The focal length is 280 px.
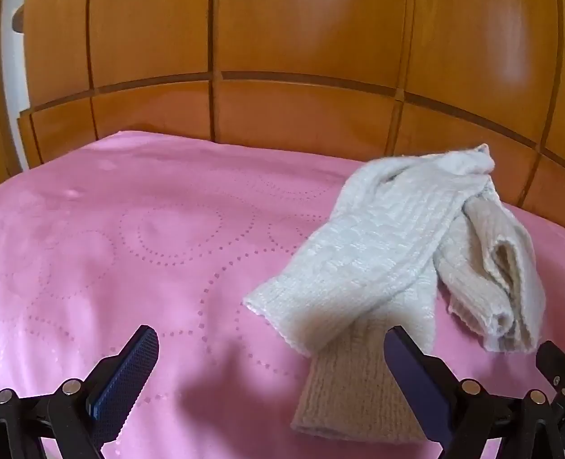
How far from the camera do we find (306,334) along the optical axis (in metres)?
0.197

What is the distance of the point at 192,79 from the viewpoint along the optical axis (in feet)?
1.906

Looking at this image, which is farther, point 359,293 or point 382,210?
point 382,210

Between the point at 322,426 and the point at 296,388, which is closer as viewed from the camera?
the point at 322,426

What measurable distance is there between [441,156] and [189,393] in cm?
55.2

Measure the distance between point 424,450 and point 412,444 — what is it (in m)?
0.012

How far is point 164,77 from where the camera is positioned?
584mm

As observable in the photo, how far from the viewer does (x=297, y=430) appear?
14.6 cm

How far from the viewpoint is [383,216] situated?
326 mm

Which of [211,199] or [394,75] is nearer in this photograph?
[211,199]

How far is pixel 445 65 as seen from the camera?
453mm

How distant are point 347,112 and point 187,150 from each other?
354mm

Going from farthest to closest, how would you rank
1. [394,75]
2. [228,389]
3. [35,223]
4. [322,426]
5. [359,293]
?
1. [394,75]
2. [35,223]
3. [359,293]
4. [228,389]
5. [322,426]

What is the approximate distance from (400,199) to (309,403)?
294mm

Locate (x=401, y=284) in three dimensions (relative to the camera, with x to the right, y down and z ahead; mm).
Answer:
(105, 46, 225)

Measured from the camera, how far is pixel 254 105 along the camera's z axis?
23.57 inches

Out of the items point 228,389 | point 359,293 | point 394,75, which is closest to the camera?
point 228,389

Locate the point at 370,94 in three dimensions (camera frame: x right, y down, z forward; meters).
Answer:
(0.193, -0.296, 0.537)

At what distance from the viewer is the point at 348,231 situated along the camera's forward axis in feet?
0.937

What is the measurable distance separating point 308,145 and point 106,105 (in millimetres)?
599

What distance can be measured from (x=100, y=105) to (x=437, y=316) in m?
0.925

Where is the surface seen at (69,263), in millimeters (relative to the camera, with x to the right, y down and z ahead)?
(-242, 33, 247)

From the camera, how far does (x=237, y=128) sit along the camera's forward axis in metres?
0.639
